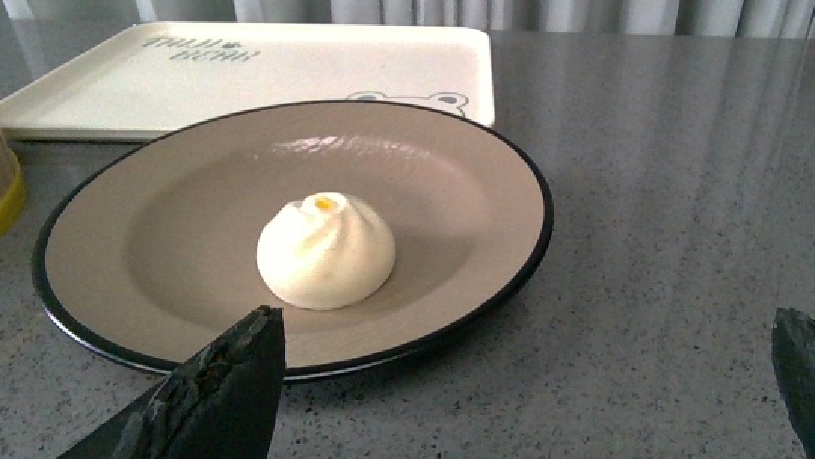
**How far forward along the approach axis does the plate at x=145, y=272 sit relative to the gripper's fingertips?
(A) 4.0 cm
(B) 7.2 cm
(C) 2.3 cm
(D) 12.9 cm**
D

**Should the TCP slide left or right to align with the plate at x=145, y=272?
(A) left
(B) right**
A

